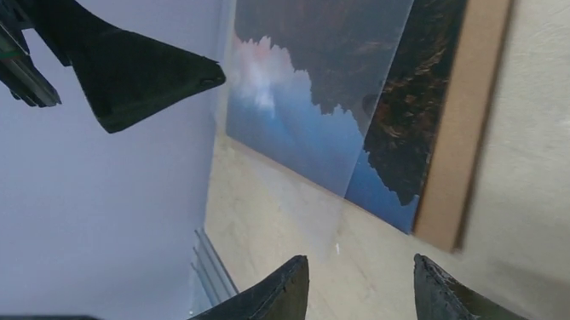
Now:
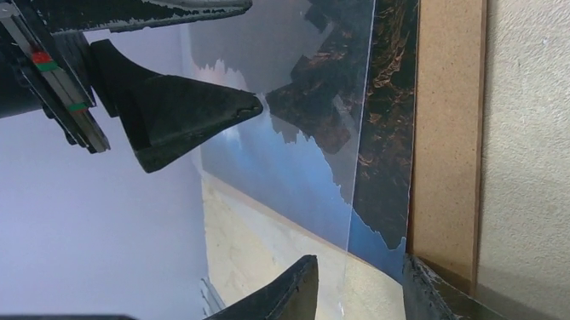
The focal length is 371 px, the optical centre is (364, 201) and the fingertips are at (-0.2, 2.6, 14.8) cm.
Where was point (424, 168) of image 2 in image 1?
[443, 141]
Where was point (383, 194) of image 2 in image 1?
[406, 160]
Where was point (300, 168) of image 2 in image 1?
[331, 136]
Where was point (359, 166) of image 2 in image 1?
[389, 137]
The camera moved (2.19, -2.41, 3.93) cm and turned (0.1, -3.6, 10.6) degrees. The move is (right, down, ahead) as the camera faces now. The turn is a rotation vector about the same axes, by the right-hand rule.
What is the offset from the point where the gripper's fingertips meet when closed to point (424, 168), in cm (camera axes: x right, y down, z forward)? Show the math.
Same point in image 1: (443, 141)
Lens distortion: small
With the camera's turn undone = (443, 141) rotated by (-0.1, 3.6, -10.6) degrees = (455, 125)
Parallax in y = 125 - 168 = -43 px
Pixels from centre = 125 - 201 = -76 px
Depth = (focal length · move down - pixels from centre · move ahead) / parallax = (371 · (-2.41) - (-76) · 3.93) / (-43) = (-894.11 - (-298.68)) / (-43) = -595.43 / (-43) = 13.8 cm
Right of the camera = (x - centre x) · depth / focal length = (424 - 364) · 13.8 / 371 = 2.2 cm
Down from the camera = (y - centre y) · depth / focal length = (168 - 201) · 13.8 / 371 = -1.2 cm
From the fingertips = (right, down, depth) - fingertips = (2.2, -1.2, 13.8) - (-0.2, 2.6, 14.8) = (2.4, -3.8, -1.0) cm
Between the fingers? no
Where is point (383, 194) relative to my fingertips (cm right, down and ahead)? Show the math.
Same point in image 1: (406, 160)
Lens distortion: small
With the camera's turn undone = (406, 160) rotated by (-0.1, 3.6, -10.6) degrees = (421, 151)
Parallax in y = 151 - 194 = -43 px
Pixels from centre = 151 - 201 = -50 px
Depth = (focal length · move down - pixels from centre · move ahead) / parallax = (371 · (-2.41) - (-50) · 3.93) / (-43) = (-894.11 - (-196.5)) / (-43) = -697.61 / (-43) = 16.2 cm
Right of the camera = (x - centre x) · depth / focal length = (383 - 364) · 16.2 / 371 = 0.8 cm
Down from the camera = (y - centre y) · depth / focal length = (194 - 201) · 16.2 / 371 = -0.3 cm
From the fingertips = (right, down, depth) - fingertips = (0.8, -0.3, 16.2) - (-0.2, 2.6, 14.8) = (1.0, -2.9, 1.4) cm
Between the fingers? no
